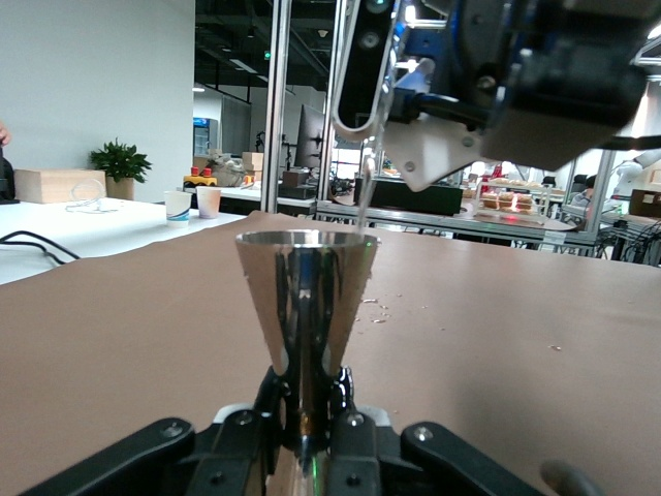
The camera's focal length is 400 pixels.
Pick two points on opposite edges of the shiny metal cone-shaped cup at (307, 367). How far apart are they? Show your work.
Actual size: about 6.9 cm
Edges: (307, 230), (307, 450)
Apparent size = 450 - 230 = 220 px
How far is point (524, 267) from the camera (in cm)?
89.2
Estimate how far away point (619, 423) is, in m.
0.335
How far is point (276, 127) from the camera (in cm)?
120.1
